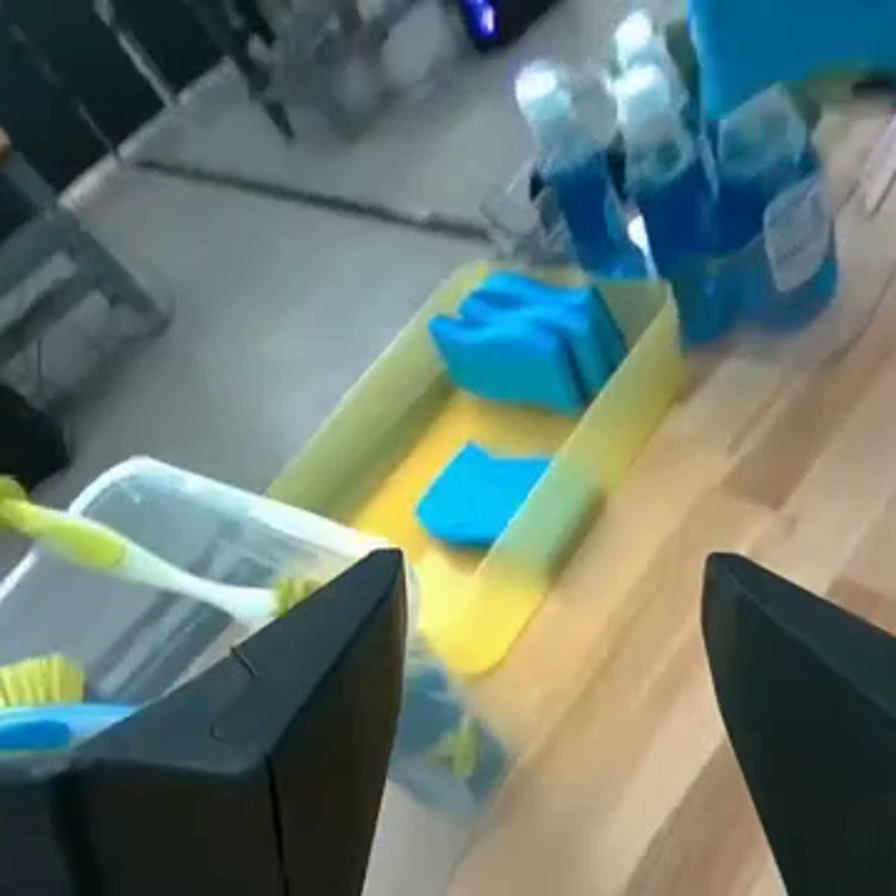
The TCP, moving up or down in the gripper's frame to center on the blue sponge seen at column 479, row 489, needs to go 13.7 centimetres down.
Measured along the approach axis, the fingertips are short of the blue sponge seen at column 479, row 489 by 36.9 centimetres.
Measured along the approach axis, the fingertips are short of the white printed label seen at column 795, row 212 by 37.7 centimetres.
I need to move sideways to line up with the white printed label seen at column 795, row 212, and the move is 15.9 centimetres right.
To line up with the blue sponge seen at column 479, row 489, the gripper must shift left.
